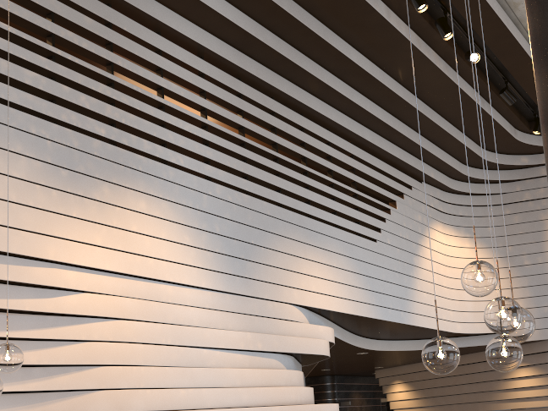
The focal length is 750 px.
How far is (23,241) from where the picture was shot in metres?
5.22

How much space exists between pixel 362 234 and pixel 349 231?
28 cm

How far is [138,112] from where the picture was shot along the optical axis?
21.5 feet

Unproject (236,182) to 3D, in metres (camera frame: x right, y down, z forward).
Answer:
(-0.37, -0.22, 7.45)

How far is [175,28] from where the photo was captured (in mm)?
7075

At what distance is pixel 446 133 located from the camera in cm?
1077

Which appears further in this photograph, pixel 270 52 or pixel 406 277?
pixel 406 277

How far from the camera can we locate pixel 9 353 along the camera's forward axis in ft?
13.3

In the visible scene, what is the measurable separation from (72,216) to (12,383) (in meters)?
1.28

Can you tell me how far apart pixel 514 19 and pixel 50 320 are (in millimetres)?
6443

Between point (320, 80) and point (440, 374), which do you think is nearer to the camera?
point (440, 374)

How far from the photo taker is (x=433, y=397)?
1466cm

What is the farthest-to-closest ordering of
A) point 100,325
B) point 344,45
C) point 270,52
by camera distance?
1. point 344,45
2. point 270,52
3. point 100,325

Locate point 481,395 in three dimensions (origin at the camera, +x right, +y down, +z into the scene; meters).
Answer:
(3.88, 3.53, 13.45)

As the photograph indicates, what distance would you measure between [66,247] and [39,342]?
0.71 metres

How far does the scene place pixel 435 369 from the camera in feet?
10.4

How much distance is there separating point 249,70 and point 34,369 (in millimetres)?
3915

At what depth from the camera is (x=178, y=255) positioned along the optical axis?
6492mm

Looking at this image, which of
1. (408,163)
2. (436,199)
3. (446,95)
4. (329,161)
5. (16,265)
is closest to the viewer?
(16,265)

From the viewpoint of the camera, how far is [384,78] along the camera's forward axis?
9.18 m

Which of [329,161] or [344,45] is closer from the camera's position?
[344,45]

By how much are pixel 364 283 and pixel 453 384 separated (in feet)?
19.2

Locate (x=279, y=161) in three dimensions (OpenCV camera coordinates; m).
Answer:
(0.07, -0.48, 8.39)
